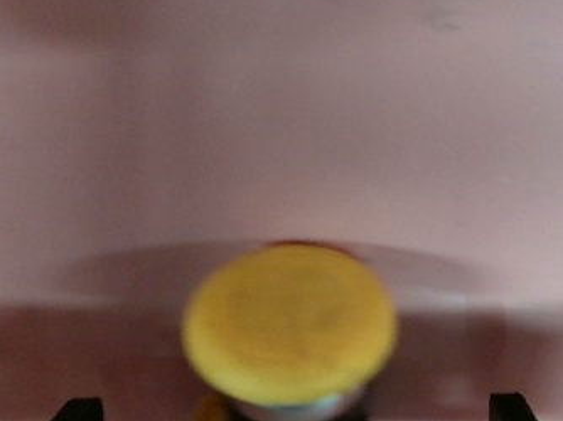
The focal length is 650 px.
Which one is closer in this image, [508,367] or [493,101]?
[493,101]

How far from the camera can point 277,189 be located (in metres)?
0.136

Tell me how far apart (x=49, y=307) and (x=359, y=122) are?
0.286 feet

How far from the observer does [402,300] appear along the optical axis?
0.146 meters

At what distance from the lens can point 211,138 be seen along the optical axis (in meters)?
0.132

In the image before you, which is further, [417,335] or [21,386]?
[21,386]

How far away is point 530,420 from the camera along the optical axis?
0.434ft

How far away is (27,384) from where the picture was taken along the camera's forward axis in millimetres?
174

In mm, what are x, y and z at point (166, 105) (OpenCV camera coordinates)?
(-23, -21, 130)

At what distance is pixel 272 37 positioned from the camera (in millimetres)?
120

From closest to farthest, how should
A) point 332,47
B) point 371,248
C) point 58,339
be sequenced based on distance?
point 332,47 < point 371,248 < point 58,339

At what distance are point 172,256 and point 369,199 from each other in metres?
0.046

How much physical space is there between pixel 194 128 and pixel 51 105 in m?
0.029

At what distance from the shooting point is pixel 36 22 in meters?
0.125

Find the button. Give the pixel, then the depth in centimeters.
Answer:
(289,413), 12.5 centimeters

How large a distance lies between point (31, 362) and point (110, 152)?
0.066 metres

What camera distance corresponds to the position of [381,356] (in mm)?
119

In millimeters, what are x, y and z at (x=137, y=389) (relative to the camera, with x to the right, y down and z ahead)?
(-36, 45, 170)
